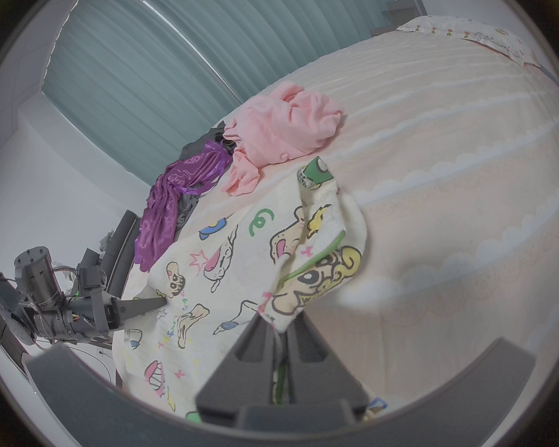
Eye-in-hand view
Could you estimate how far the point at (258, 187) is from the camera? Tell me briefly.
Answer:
Its depth is about 236 mm.
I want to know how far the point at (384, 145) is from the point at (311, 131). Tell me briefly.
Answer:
Estimated: 87 mm.
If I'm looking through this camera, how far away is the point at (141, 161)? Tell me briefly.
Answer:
It's about 1464 mm away.
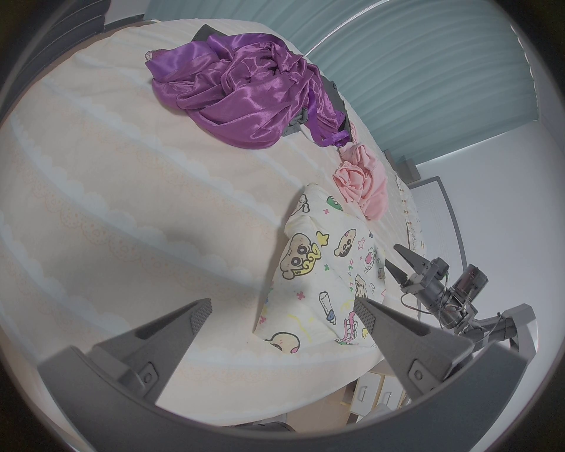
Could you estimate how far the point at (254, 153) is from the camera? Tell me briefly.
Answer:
Its depth is about 195 mm.
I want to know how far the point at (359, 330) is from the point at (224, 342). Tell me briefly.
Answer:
Estimated: 184 mm.
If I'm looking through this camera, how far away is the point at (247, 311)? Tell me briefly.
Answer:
It's about 138 mm away.
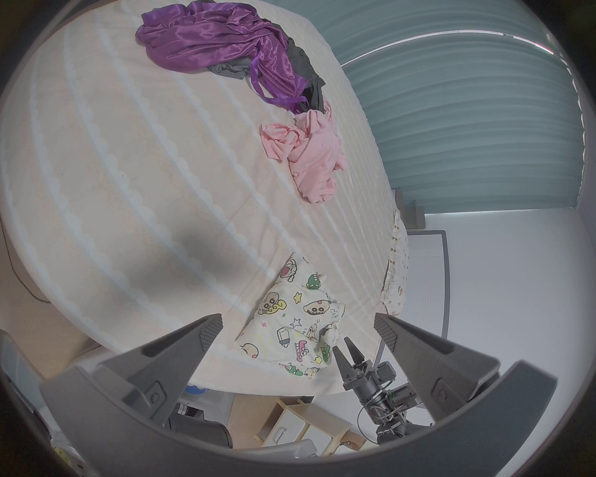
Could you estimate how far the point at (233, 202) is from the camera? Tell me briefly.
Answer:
Its depth is about 246 mm.
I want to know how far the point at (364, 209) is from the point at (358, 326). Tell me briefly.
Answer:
Estimated: 521 mm.
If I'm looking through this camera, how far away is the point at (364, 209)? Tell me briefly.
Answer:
It's about 683 mm away.
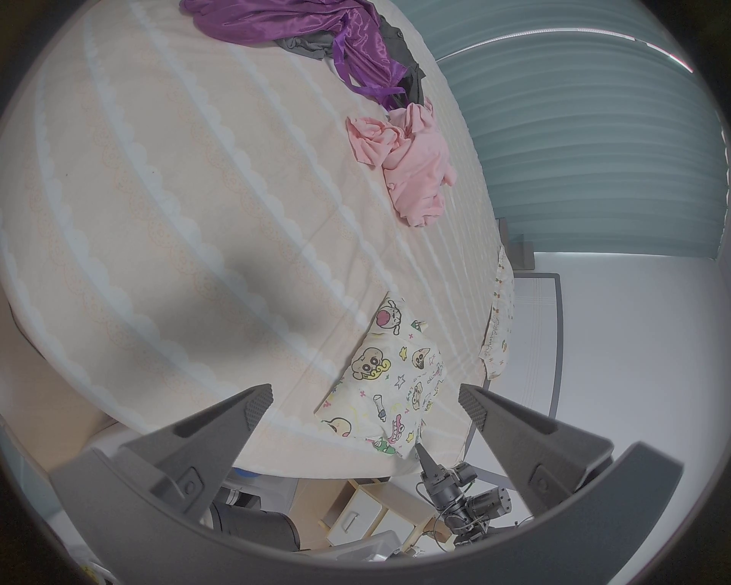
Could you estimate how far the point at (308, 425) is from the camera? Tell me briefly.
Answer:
Its depth is about 209 mm.
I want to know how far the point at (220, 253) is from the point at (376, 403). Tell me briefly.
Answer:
Estimated: 235 mm.
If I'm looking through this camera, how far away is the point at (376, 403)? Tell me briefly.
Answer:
It's about 226 mm away.
